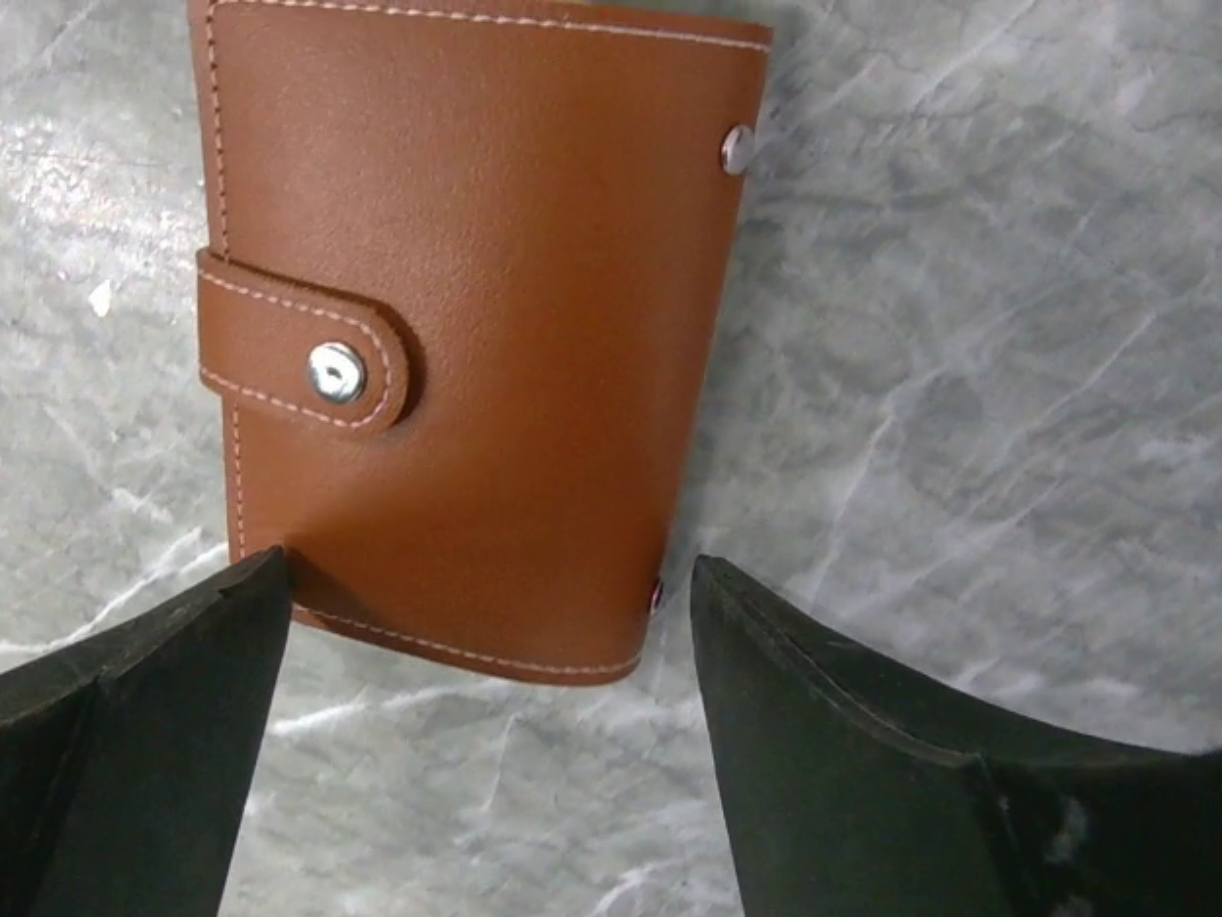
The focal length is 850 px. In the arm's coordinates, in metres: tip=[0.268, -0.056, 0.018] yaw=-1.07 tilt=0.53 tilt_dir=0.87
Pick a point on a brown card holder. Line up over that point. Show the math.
Brown card holder: pixel (478, 155)
Spot straight below the gripper: (486, 571)
Offset right in the picture ≈ 0.003 m
Offset up in the picture ≈ 0.069 m
Picture right, in the arm's axes = (cos(yaw), sin(yaw)) = (cos(-1.07), sin(-1.07)) = (0.480, -0.877)
Picture up, in the arm's axes = (-sin(yaw), cos(yaw)) = (0.877, 0.480)
Move = offset right × picture right + offset up × picture up = 0.003 × (0.480, -0.877) + 0.069 × (0.877, 0.480) = (0.062, 0.030) m
Target = tip + move = (0.268, -0.056) + (0.062, 0.030) = (0.330, -0.026) m
Length of the move = √(0.062² + 0.030²) = 0.069 m
Lined up to begin with (within 0.02 m)? 0.069 ≥ 0.02, so no
